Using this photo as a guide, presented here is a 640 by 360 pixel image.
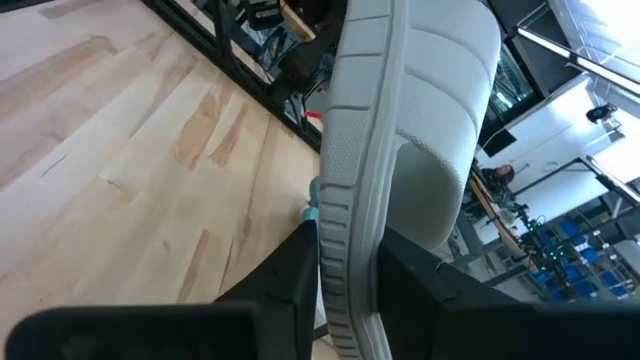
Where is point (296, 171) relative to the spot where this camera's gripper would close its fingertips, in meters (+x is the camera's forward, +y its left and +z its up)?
(0.590, 0.057, 0.029)

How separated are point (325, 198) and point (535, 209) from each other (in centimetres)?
467.8

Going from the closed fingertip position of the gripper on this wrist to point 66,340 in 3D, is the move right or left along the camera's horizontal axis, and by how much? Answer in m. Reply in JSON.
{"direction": "left", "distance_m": 0.038}

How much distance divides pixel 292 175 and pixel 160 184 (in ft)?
0.99

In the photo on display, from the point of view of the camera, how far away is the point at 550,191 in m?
3.84

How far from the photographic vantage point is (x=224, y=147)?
55.7 cm

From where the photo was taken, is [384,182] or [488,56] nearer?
[384,182]

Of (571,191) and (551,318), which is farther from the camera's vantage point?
(571,191)

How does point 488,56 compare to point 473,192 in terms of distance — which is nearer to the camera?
point 488,56

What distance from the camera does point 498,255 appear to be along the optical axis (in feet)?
11.18

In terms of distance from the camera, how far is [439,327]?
2.21 inches

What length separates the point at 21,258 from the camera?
0.856ft

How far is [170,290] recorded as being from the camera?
33.8 cm

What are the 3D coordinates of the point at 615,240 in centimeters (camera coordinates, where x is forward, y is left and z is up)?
(364.4, -335.5, -72.4)

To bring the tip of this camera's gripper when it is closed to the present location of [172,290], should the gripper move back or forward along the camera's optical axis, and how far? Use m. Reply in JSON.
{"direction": "forward", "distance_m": 0.231}

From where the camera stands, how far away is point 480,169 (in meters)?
4.32

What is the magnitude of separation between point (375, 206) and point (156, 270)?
0.33 m

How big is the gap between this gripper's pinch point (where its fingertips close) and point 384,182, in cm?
2.8

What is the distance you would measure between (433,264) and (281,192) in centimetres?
54.3

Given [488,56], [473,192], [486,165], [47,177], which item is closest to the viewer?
[488,56]

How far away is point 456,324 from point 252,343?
0.107 ft

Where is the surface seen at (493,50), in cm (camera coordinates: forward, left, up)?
(11.4, -6.2, 4.5)

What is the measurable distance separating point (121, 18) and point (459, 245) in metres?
3.85

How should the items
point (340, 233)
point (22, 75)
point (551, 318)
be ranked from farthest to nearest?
point (22, 75), point (340, 233), point (551, 318)

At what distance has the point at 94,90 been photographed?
416 mm

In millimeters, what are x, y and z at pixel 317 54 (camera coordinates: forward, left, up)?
(671, 2, 251)

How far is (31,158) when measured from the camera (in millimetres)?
311
